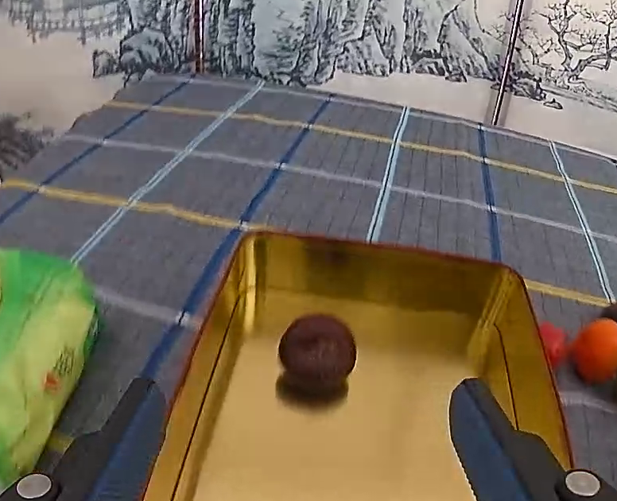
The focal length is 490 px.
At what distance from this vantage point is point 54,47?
0.731m

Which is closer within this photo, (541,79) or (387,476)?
(387,476)

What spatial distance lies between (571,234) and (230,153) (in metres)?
0.346

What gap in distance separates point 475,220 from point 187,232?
0.248 metres

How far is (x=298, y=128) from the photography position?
1.800ft

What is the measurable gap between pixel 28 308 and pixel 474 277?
0.260 metres

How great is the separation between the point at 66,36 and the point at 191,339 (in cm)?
70.1

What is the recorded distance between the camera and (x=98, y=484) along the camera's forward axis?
7.2cm

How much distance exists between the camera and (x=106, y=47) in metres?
0.730

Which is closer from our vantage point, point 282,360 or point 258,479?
point 258,479

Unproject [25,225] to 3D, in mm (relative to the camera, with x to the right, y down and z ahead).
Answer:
(-240, -22, 365)

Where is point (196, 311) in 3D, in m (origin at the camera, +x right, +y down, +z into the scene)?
(-0.071, 0.039, 0.306)

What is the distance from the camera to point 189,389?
8.40 inches

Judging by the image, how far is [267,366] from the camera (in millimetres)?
275

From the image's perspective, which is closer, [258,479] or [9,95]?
[258,479]

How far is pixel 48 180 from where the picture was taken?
426mm

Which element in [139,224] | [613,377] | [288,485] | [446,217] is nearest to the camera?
[288,485]

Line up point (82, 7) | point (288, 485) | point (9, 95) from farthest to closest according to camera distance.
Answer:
1. point (9, 95)
2. point (82, 7)
3. point (288, 485)

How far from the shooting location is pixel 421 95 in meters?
0.743

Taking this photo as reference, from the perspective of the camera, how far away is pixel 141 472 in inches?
3.54

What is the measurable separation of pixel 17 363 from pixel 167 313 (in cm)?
11.3

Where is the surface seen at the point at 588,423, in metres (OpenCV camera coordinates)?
(0.170, 0.104, 0.248)

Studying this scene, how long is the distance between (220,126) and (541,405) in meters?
0.448
